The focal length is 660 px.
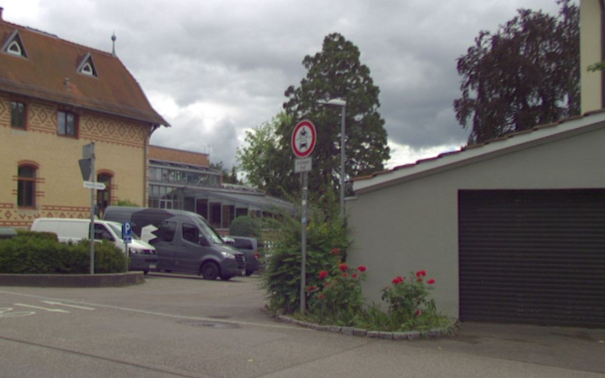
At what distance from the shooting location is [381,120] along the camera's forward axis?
71.0 m

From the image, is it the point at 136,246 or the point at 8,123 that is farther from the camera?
the point at 8,123

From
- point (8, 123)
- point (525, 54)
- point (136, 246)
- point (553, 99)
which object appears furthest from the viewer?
point (553, 99)

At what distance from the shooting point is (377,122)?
219 feet

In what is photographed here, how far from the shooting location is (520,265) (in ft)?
35.4

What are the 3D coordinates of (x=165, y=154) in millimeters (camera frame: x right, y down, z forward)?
(-12764, -3085, 60396)

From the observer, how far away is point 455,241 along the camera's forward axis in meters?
10.7

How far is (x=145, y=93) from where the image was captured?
38.3 meters

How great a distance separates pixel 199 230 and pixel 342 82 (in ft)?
154

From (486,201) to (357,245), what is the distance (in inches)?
82.3

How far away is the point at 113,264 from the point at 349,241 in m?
7.07

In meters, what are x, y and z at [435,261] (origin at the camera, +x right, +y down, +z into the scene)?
(2.03, 1.11, 10.76)

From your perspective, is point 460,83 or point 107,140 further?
point 460,83

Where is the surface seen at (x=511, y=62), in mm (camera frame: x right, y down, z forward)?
(14873, -8854, 51152)

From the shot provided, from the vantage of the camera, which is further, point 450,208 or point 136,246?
point 136,246

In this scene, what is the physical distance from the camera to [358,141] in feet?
216

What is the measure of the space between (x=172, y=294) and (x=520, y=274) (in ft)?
19.9

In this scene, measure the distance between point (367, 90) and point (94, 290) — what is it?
57.5 meters

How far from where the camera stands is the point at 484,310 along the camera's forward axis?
10847mm

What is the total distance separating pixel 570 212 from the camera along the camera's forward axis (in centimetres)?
1071

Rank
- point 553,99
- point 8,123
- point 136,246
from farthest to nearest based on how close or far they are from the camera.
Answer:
point 553,99
point 8,123
point 136,246

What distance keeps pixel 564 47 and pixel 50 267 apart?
159 feet

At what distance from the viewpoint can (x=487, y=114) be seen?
55.0 meters
